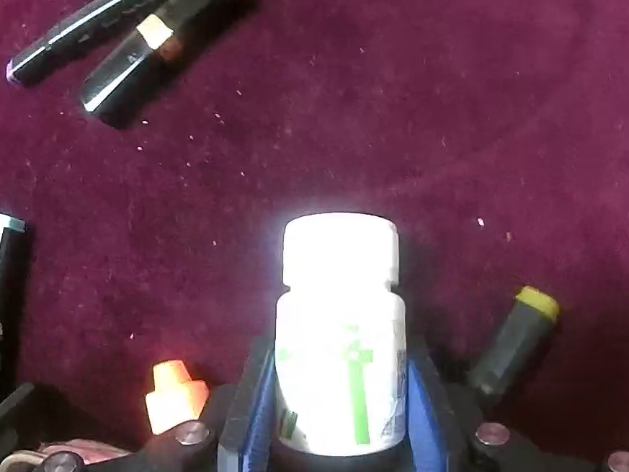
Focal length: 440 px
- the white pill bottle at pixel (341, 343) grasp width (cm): 3
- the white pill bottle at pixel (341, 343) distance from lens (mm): 94
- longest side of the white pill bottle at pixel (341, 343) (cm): 6
